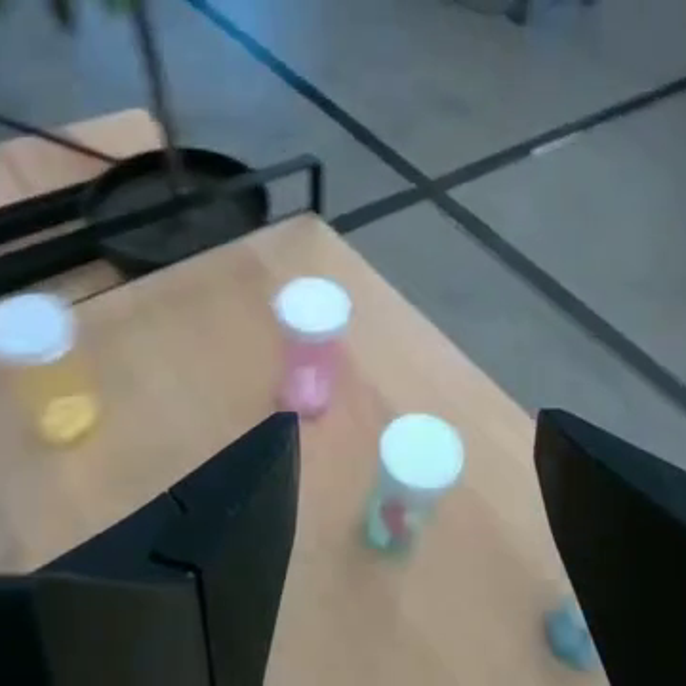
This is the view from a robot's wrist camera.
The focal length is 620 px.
**Question:** If I stand where the camera is, which way do I move my hand to go from the yellowish bottle at 27,324 to the pink bottle at 311,303, left or right?
Options: right | left
**Answer:** right

**Question:** If you walked around to the far side and faced the camera, would the cap at 422,441 be on your right or left relative to the yellowish bottle at 27,324?
Options: right | left
**Answer:** left

**Question:** Suppose the pink bottle at 311,303 gets packed so it sits right over the cap at 422,441. In the photo, does the pink bottle at 311,303 move left or right?
Options: right | left
**Answer:** right

